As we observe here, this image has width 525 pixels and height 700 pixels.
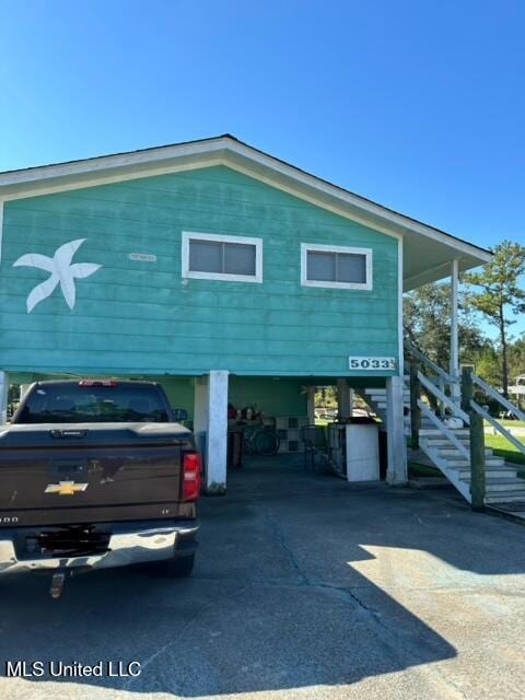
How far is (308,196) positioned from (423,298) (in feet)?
81.5

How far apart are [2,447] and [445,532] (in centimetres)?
550

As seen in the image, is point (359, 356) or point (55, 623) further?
point (359, 356)

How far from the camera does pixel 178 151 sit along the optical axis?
8.74m

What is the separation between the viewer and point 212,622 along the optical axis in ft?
12.2

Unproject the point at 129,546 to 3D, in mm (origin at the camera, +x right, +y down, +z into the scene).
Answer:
(-975, 1441, 3553)

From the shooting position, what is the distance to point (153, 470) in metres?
3.74

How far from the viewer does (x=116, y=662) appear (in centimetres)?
315

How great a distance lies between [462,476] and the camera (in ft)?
26.9

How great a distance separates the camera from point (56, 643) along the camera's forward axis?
3.39 metres

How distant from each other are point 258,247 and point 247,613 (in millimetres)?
6836

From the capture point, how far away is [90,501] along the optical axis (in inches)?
142

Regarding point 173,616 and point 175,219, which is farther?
point 175,219

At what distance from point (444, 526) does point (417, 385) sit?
3780 mm

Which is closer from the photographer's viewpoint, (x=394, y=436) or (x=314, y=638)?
(x=314, y=638)

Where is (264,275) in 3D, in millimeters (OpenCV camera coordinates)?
(32, -1449, 9359)

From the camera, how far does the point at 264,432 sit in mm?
15453

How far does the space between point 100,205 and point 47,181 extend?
3.01 feet

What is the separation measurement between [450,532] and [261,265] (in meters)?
5.59

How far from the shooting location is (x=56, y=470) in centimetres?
357

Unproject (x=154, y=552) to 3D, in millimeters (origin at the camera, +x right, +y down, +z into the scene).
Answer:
(-806, 1519, 3623)

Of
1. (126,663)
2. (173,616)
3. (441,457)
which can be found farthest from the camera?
(441,457)

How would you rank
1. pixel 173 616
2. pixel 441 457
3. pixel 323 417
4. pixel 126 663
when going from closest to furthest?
pixel 126 663
pixel 173 616
pixel 441 457
pixel 323 417
